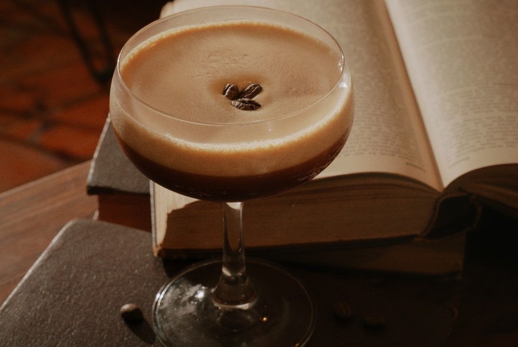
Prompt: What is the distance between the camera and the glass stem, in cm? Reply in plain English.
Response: The scene depth at the glass stem is 43.4 centimeters.

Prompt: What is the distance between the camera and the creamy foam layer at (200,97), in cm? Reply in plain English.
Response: The scene depth at the creamy foam layer at (200,97) is 36.4 centimeters.

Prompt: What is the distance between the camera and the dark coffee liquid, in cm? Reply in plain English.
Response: The scene depth at the dark coffee liquid is 35.7 centimeters.

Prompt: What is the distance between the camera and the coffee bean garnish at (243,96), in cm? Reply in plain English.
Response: The scene depth at the coffee bean garnish at (243,96) is 36.5 centimeters.

